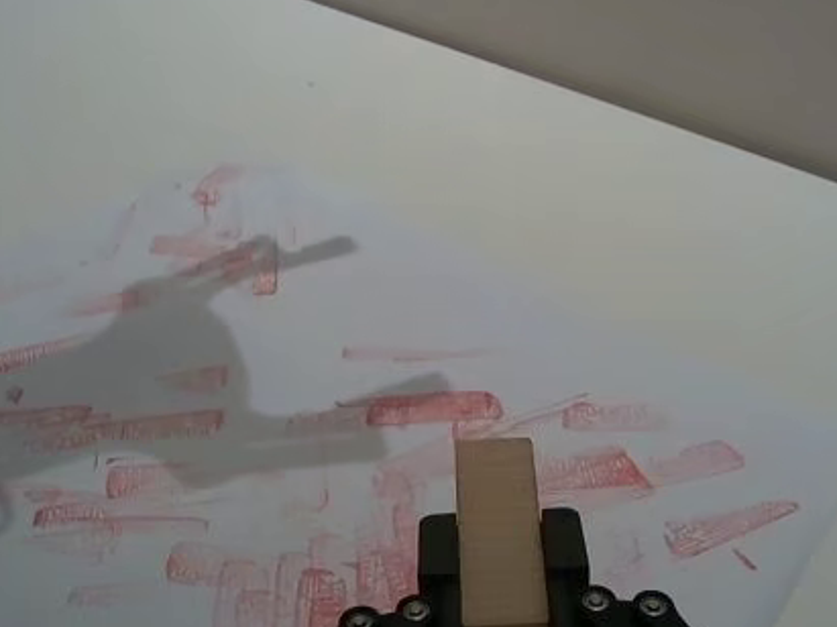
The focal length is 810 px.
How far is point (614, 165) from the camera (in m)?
0.375
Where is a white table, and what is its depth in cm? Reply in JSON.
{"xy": [76, 25], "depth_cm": 47.5}
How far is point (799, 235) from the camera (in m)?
0.341
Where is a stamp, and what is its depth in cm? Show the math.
Location: (499, 558)
Edges: (460, 564), (545, 560)
Size in the image = √((545 - 460)² + (564 - 560)²) = 85 px
Real size ≈ 1.7 cm
Distance = focal length · real size / size in the image = 810 · 1.7 / 85 = 16.2 cm
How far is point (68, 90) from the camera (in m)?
0.412
